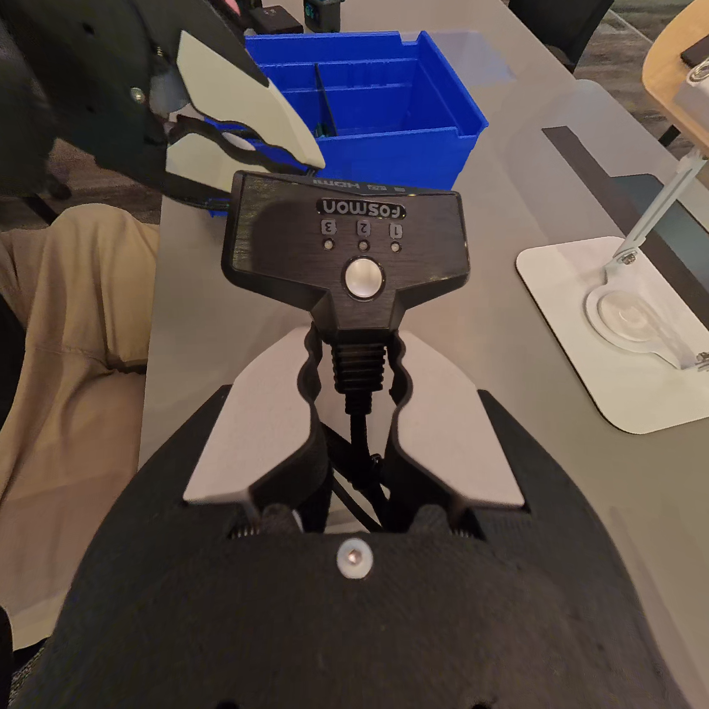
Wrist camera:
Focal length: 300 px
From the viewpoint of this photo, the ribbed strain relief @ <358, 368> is 0.124 meters away.
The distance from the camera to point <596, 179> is 0.434 meters.
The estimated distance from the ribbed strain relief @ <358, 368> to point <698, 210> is 0.595 meters.
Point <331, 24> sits 0.596 meters from the camera.
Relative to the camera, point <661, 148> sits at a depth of 0.475 meters.
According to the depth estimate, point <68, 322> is 0.308 meters from the camera.
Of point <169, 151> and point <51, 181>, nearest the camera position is point <169, 151>.
